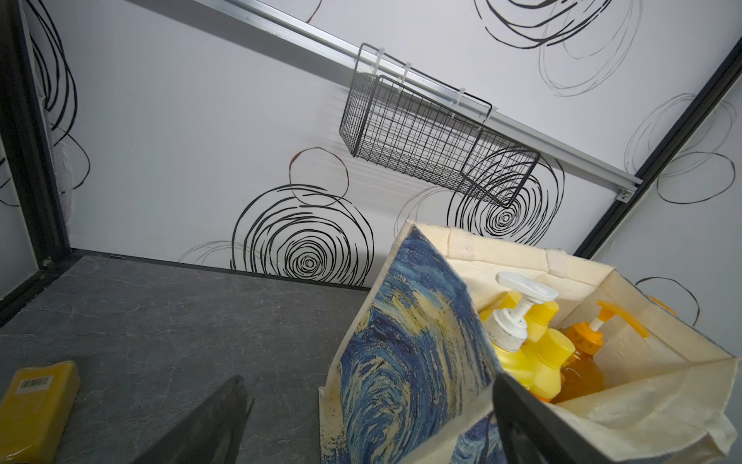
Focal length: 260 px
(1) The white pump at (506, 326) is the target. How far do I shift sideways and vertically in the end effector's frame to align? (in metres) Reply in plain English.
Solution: To line the gripper up with the white pump at (506, 326) in its own frame, it should move 0.130m right and 0.094m down.
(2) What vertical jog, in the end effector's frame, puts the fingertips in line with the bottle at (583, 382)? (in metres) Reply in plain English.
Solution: The up/down move of the end effector in its own frame that lines it up with the bottle at (583, 382) is 0.206m down.
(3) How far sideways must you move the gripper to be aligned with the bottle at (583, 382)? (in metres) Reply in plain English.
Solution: Laterally, the bottle at (583, 382) lies away from the gripper tips by 0.264m right.
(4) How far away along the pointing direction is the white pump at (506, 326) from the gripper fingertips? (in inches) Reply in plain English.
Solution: The forward distance from the fingertips along the gripper's pointing direction to the white pump at (506, 326) is 4.7in.
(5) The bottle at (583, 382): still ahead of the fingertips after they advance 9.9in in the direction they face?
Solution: No.
